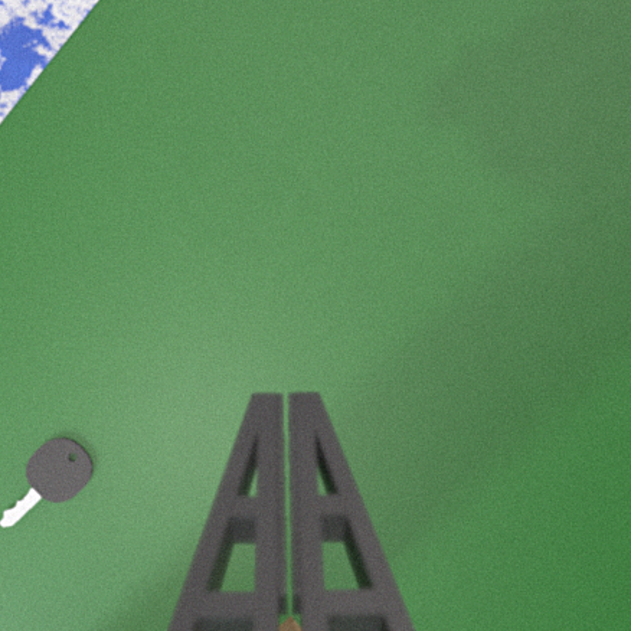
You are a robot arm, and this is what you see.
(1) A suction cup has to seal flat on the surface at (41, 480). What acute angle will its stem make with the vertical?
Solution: 0°.
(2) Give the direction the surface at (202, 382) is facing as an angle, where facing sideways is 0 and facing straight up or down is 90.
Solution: 90°.
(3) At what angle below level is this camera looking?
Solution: 76°.
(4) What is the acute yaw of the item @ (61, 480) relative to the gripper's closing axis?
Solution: 43°.
